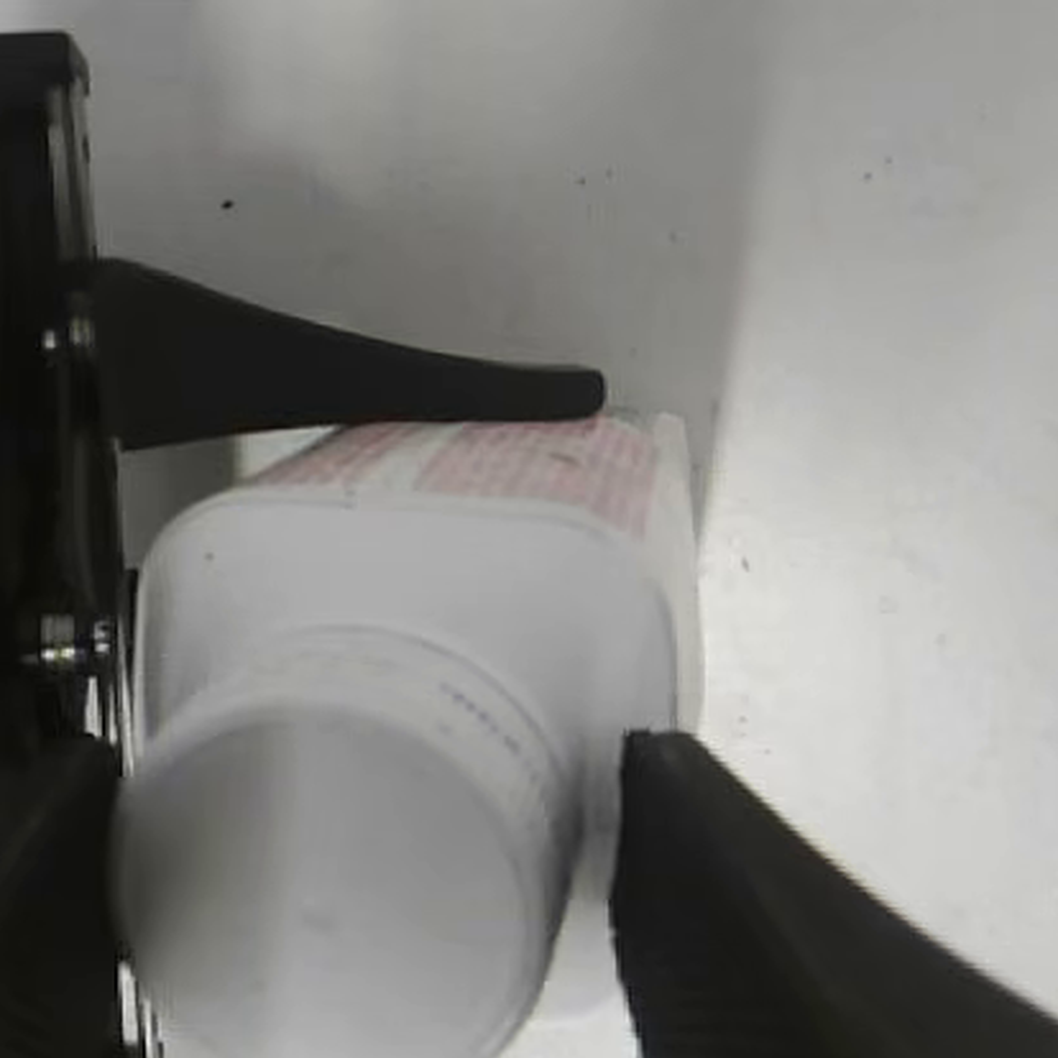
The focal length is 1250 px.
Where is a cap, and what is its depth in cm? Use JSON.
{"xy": [343, 882], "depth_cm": 9.3}
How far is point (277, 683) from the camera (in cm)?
9.7
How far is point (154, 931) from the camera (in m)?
0.10
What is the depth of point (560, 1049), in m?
0.25
